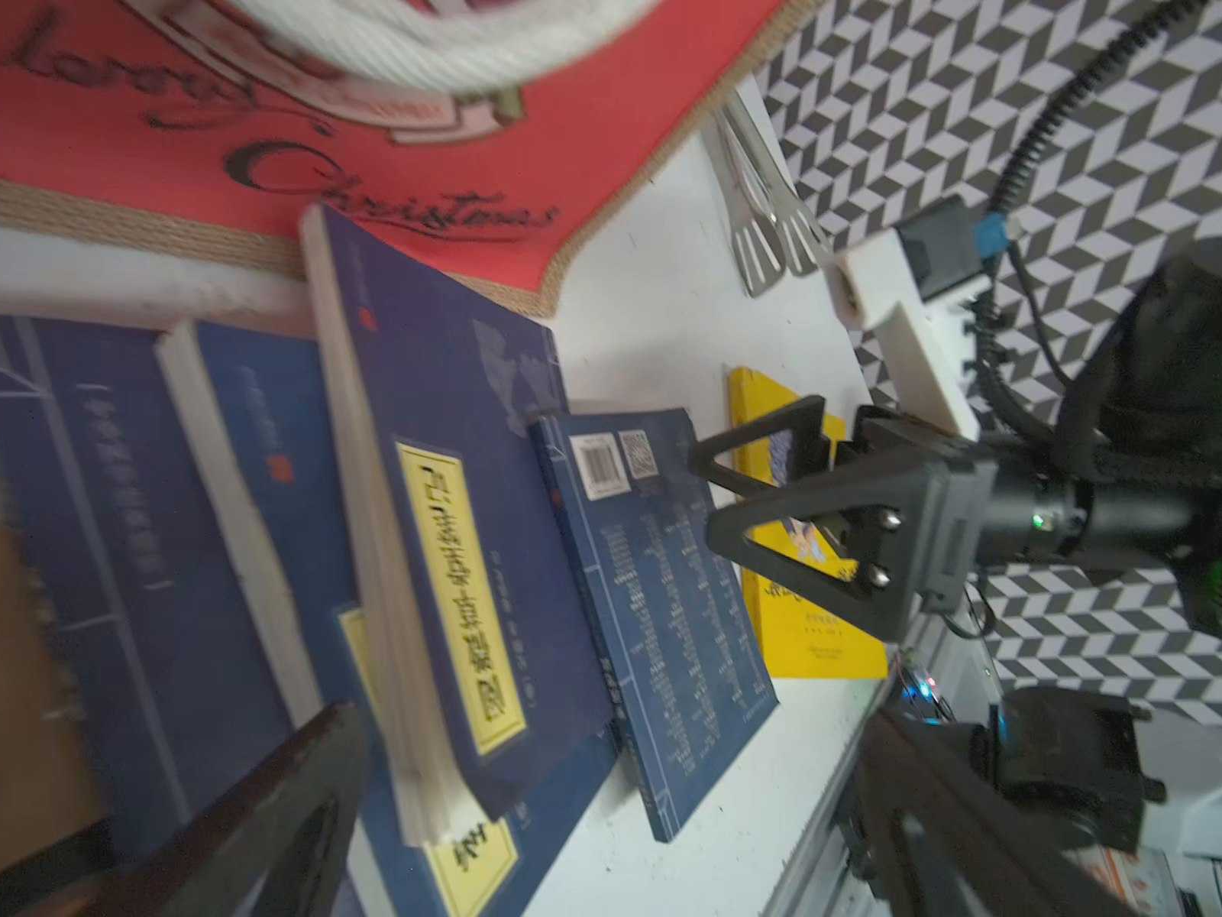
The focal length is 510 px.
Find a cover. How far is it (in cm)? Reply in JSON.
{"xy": [461, 371], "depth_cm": 20.6}
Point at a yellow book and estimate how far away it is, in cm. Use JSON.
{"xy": [813, 644], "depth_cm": 35.8}
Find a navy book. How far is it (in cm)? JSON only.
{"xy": [690, 685], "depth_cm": 25.2}
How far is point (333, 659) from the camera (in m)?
0.145
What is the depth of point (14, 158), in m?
0.144
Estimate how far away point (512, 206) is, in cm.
21.7
